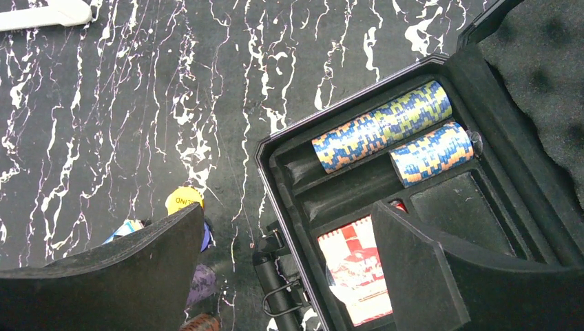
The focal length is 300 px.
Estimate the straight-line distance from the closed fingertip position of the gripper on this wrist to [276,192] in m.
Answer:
0.157

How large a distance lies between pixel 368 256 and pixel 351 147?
106 millimetres

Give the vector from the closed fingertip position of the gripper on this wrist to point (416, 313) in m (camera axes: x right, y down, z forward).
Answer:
(0.049, 0.030, -0.051)

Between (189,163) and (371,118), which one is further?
(189,163)

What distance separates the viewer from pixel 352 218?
0.302 metres

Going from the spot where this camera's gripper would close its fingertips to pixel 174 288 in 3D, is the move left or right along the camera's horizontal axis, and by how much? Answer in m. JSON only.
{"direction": "left", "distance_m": 0.036}

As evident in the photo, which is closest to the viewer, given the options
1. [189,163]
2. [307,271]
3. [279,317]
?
[307,271]

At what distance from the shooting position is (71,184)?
1.413 ft

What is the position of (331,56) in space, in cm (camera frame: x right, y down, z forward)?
(4.7, -13.4, 35.6)

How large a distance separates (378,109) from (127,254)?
26.4cm

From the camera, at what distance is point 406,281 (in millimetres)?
106

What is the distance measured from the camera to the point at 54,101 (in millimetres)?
457

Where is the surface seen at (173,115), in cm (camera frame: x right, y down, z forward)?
(-16.0, -7.1, 40.1)

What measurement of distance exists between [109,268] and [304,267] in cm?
23.2

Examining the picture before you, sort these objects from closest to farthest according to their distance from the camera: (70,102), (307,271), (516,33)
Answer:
(516,33) < (307,271) < (70,102)

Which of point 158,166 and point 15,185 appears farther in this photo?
point 15,185

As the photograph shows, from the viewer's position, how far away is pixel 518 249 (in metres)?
0.272

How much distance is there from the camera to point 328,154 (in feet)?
0.971

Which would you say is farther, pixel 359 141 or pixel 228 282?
pixel 228 282

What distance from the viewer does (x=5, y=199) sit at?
460mm

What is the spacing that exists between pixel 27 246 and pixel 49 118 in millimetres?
194

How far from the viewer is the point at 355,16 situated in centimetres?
35.4

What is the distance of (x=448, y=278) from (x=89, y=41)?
563mm

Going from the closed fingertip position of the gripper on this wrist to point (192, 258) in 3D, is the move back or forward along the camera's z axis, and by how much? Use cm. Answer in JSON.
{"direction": "back", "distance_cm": 2.0}

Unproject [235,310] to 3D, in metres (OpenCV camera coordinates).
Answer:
(-0.067, 0.167, 0.349)

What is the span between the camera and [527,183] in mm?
242

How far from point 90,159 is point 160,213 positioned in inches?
5.69
